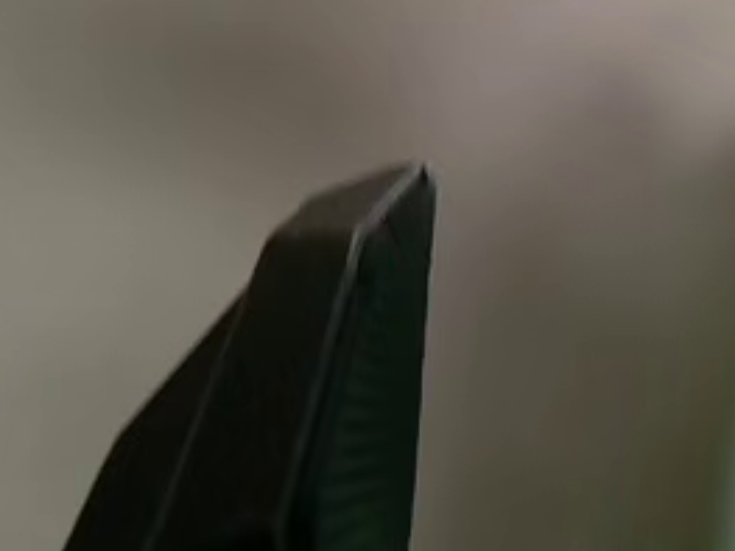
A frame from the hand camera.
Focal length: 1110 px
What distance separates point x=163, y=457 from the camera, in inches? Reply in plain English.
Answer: Point x=163, y=457 lies at roughly 3 in from the camera.
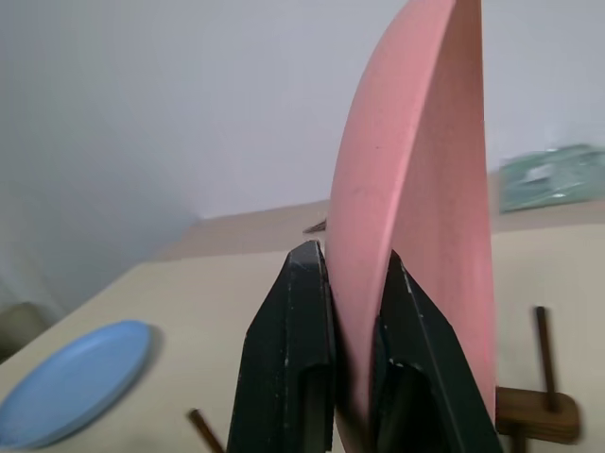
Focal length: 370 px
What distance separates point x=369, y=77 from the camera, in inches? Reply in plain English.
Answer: Point x=369, y=77 lies at roughly 3 in from the camera.
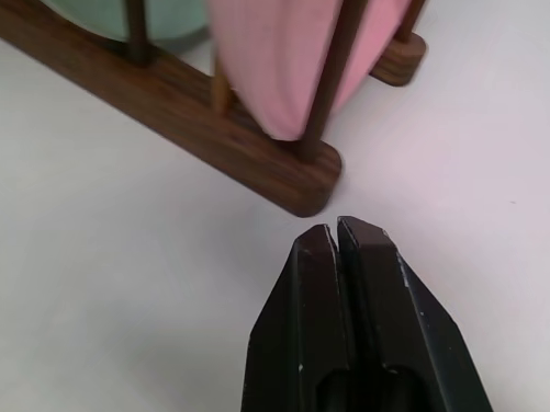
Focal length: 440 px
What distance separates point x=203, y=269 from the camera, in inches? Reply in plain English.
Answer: Point x=203, y=269 lies at roughly 6 in from the camera.
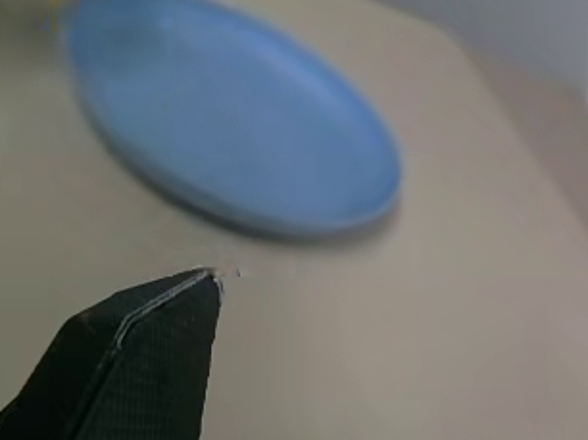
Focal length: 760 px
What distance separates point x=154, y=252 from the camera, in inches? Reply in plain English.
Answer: Point x=154, y=252 lies at roughly 13 in from the camera.
